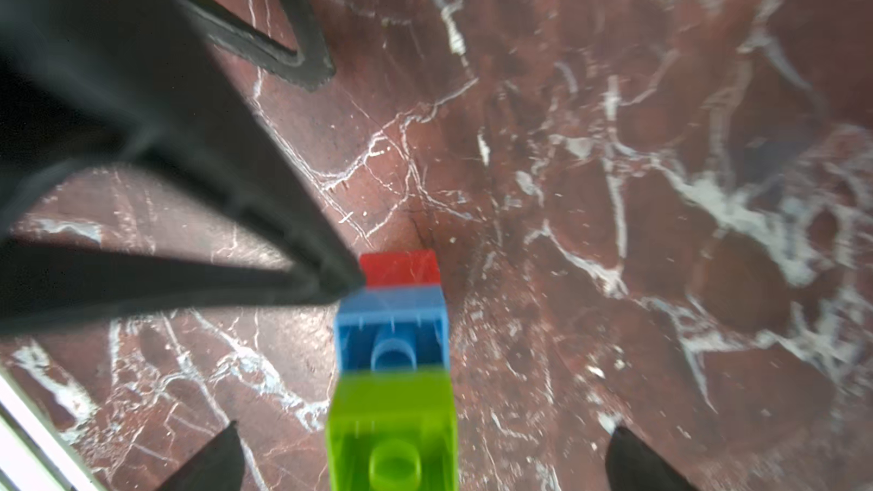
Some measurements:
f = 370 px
The gap from the gripper tips to the square lime-green brick at (393, 411) is around 1.3 centimeters.
The straight-line distance between the gripper tips and the blue brick at (393, 322) is 3.1 centimeters.
